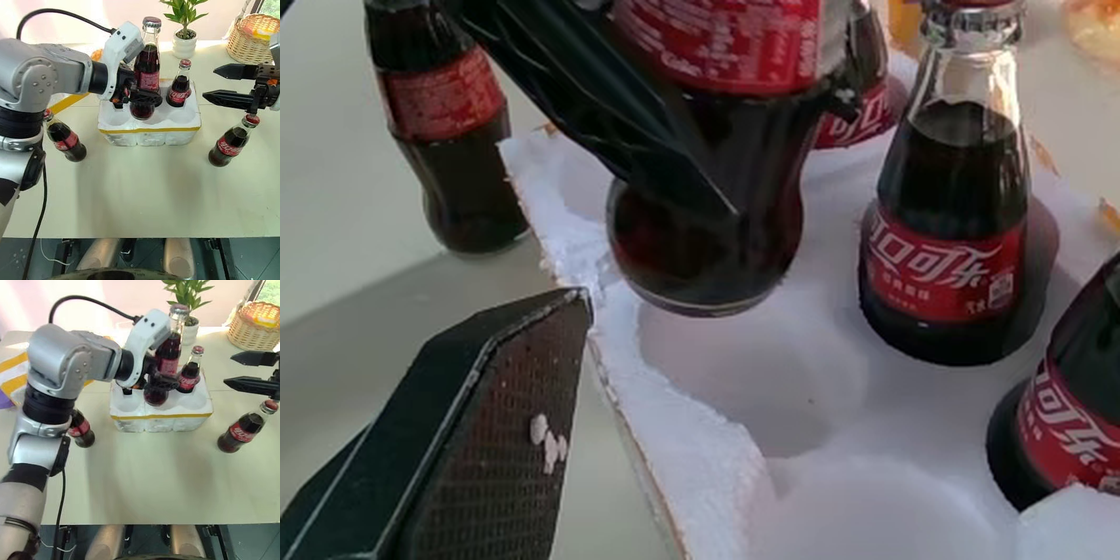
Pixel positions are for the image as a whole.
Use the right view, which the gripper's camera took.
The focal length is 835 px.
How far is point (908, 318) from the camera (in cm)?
27.9
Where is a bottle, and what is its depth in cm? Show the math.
Location: (956, 219)
Endpoints: (886, 161), (1028, 171)
Span in the image = √((1028 - 886)² + (171 - 161)²) = 142 px
Physical span ≈ 4.4 cm
Distance = focal length × physical span / span in the image = 835 × 4.4 / 142 = 25.9 cm
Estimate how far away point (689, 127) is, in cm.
18.1
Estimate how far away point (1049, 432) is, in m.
0.229
